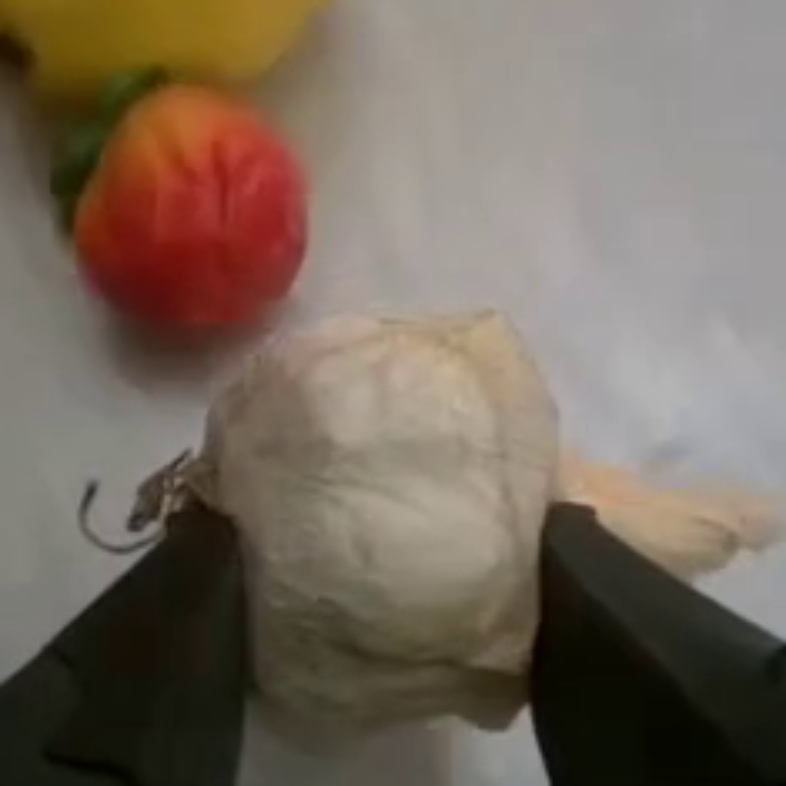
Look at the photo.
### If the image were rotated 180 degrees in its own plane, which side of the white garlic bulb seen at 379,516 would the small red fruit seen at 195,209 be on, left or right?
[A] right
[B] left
A

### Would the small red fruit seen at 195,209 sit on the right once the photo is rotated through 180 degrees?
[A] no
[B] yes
B

